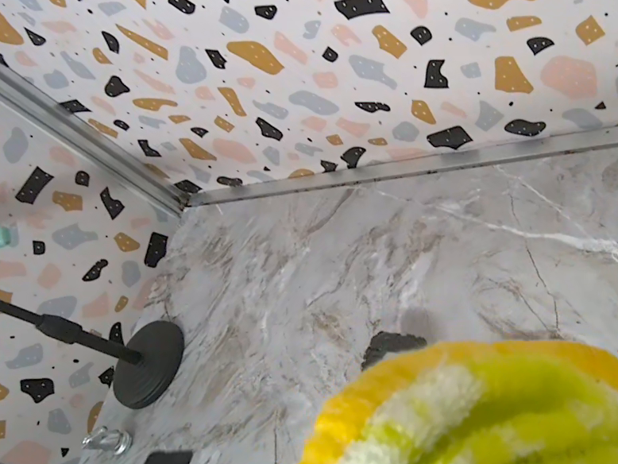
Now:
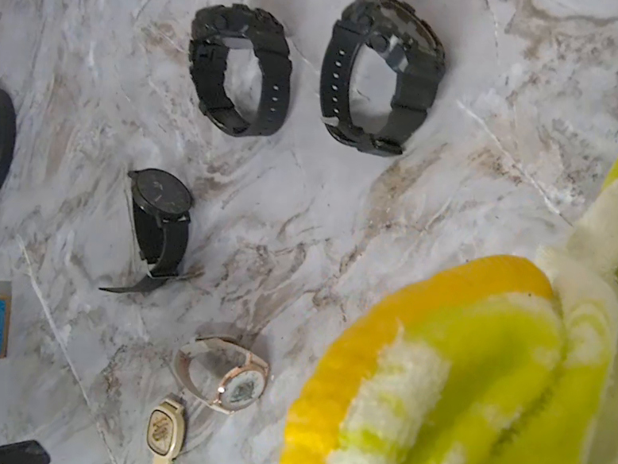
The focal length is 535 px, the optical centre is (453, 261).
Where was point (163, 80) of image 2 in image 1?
[323, 355]
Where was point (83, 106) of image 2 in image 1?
[249, 356]
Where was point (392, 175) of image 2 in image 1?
out of view
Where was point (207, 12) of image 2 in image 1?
[389, 337]
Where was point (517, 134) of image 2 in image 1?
hidden
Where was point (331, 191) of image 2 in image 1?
out of view
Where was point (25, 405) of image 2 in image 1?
out of view
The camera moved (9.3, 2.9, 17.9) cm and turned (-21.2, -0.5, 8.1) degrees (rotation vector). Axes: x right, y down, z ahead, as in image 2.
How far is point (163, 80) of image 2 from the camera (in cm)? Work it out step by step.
Same point in image 1: (323, 355)
Lens distortion: small, but non-square pixels can throw off triangulation
Estimated depth ≈ 43.7 cm
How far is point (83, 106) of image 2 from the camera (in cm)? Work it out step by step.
Same point in image 1: (249, 356)
Lens distortion: small, but non-square pixels can throw off triangulation
Estimated depth ≈ 49.1 cm
